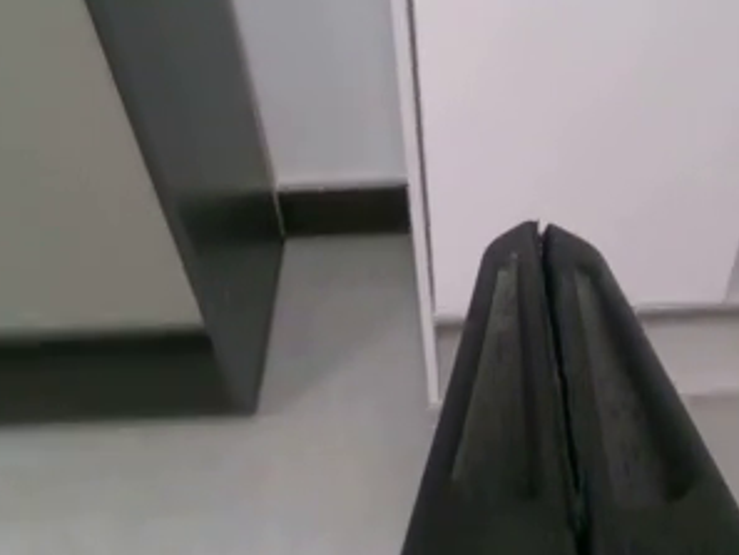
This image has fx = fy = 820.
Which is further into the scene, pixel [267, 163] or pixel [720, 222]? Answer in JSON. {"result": "pixel [267, 163]"}
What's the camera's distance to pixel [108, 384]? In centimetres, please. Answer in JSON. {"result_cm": 85.6}
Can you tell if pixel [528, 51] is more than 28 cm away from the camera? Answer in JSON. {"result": true}
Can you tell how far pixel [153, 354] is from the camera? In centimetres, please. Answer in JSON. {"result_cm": 81.6}
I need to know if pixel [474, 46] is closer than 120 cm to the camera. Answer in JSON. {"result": true}
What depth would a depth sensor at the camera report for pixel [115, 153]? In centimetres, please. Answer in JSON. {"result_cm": 64.1}
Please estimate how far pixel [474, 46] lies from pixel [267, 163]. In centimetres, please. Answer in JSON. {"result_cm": 46.4}
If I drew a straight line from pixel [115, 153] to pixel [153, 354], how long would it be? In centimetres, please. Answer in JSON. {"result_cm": 24.3}
